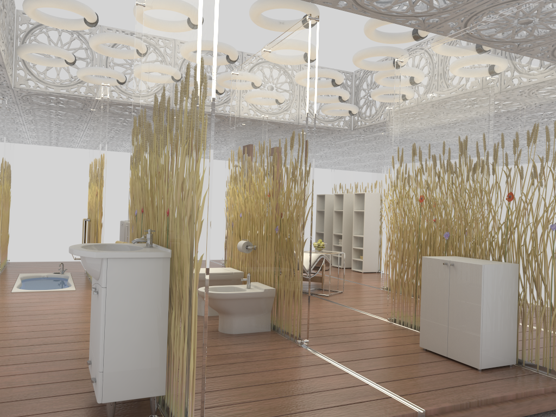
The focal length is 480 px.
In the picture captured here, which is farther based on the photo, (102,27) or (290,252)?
(102,27)

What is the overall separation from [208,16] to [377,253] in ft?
23.9

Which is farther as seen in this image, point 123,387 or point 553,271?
point 553,271

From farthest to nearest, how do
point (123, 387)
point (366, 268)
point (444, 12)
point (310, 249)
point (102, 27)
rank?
point (366, 268)
point (102, 27)
point (444, 12)
point (310, 249)
point (123, 387)

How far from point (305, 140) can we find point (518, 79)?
1.61 metres

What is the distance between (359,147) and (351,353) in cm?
651

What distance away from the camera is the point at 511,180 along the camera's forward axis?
352cm

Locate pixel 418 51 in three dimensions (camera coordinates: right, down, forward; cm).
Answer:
(130, -146, 447)

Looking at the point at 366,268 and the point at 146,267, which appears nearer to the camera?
the point at 146,267

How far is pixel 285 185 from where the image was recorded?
4.05 metres

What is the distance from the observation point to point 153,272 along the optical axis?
7.61 ft

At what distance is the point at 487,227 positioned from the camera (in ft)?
12.1

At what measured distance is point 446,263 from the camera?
11.7 ft

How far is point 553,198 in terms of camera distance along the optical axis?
10.6ft

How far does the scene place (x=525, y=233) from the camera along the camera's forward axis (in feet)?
11.2

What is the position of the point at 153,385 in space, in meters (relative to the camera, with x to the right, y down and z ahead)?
(-0.60, 0.85, 2.32)

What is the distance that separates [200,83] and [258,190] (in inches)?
97.8

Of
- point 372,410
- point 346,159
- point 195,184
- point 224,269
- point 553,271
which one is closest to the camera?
point 195,184

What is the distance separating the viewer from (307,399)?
268 cm

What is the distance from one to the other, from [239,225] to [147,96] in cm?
218

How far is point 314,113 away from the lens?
3802 millimetres

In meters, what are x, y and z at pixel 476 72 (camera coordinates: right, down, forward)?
(1.58, -1.09, 3.84)

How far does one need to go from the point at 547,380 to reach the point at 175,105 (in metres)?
2.88
